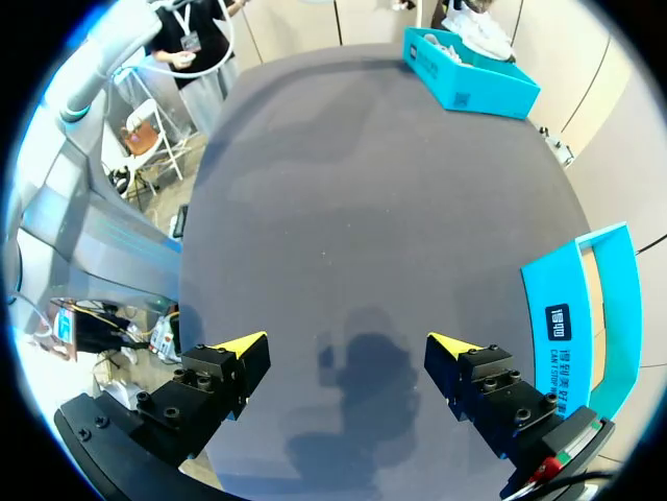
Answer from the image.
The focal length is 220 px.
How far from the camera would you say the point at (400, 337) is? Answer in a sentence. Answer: I'd estimate 0.292 m.
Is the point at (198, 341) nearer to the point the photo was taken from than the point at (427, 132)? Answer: yep
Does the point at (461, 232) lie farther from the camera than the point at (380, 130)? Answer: nope
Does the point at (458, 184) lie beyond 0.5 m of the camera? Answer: nope
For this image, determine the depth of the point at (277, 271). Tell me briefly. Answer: 0.339 m or so.
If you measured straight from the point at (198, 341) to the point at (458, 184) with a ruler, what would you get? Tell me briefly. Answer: Close to 0.562 m.
